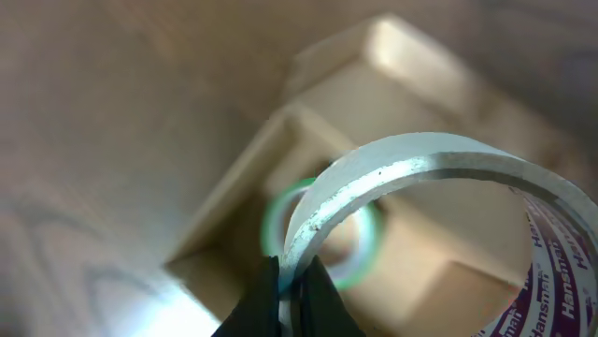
Give a pixel on the white tape roll, and its distance along the optical axis in cm. 421,160, 7 centimeters
Does the point at 565,316 fall at a range of less than 20 centimeters from the camera? Yes.
